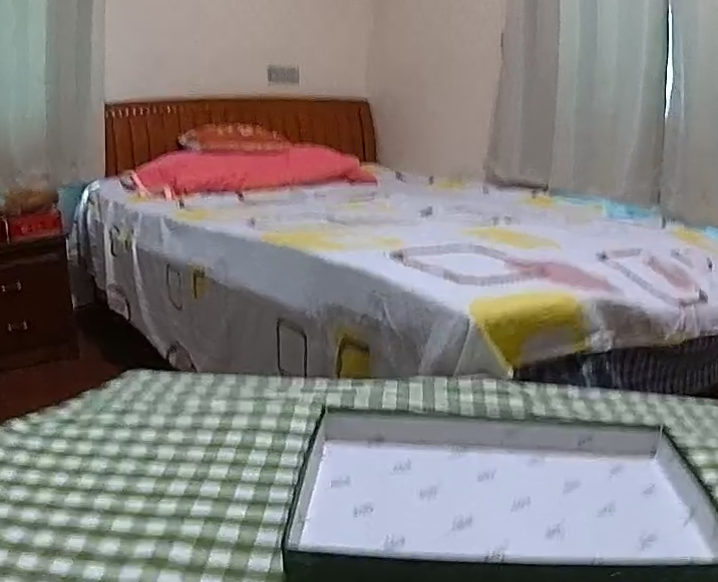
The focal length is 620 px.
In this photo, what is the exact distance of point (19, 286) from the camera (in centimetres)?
195.8

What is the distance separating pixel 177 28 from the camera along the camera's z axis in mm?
2512

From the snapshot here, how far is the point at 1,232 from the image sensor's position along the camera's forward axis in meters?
1.931

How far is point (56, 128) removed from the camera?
2.189m

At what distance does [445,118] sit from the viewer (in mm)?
2744

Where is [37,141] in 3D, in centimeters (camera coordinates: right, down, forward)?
(-123.7, -64.5, 216.7)

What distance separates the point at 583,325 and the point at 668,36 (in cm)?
151.5

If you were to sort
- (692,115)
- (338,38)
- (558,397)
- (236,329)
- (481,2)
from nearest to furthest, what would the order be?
(558,397) < (236,329) < (692,115) < (481,2) < (338,38)

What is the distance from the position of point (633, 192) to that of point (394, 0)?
1635mm

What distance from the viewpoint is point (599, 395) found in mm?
724

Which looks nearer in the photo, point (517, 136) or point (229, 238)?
point (229, 238)

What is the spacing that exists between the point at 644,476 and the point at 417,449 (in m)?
0.214

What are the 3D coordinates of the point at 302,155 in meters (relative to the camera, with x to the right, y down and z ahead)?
(-0.221, -0.551, 2.454)

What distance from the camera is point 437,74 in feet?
8.997

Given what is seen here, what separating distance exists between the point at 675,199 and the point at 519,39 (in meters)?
0.852

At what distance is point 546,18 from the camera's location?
2118mm

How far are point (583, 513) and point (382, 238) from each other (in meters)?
0.800

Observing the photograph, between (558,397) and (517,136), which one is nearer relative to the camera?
(558,397)

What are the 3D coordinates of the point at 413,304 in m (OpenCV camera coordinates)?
(0.072, 0.016, 0.824)

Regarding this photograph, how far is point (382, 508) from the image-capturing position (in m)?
0.455

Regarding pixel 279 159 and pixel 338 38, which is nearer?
pixel 279 159

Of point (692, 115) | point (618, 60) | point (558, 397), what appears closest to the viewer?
point (558, 397)

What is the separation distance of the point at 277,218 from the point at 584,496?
1.156m
